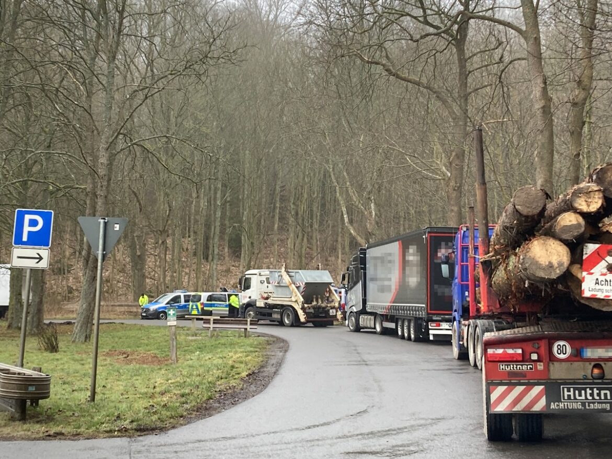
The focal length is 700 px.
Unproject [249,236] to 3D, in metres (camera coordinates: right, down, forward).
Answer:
(-3.91, 0.49, 48.12)

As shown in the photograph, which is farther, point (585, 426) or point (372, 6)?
point (372, 6)

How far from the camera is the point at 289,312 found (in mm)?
34719

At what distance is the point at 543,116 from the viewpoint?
1591 cm

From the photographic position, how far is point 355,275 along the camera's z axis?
2977 cm

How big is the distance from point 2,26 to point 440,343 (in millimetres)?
16411

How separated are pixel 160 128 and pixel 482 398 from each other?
2979 cm

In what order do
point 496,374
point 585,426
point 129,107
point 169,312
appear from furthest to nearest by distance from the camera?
point 129,107
point 169,312
point 585,426
point 496,374

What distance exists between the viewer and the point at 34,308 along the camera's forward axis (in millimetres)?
25109

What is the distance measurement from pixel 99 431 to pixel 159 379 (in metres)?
4.59

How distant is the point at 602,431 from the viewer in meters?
8.24

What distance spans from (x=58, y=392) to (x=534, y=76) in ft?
40.1

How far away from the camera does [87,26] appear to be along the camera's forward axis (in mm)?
18391

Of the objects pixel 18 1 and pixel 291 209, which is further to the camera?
pixel 291 209

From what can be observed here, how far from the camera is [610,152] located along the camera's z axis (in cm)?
2117

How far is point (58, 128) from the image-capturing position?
21.7m

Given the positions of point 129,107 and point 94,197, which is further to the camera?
point 129,107

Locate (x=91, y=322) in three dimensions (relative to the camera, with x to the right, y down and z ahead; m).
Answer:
(-6.98, 3.02, 22.73)

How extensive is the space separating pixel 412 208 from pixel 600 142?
15607 millimetres

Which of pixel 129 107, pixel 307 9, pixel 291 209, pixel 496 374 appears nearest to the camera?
pixel 496 374

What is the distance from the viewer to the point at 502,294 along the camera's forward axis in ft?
27.9

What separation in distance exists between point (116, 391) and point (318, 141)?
30560 millimetres

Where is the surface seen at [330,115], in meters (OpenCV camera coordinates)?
(1.36, -6.22, 38.25)
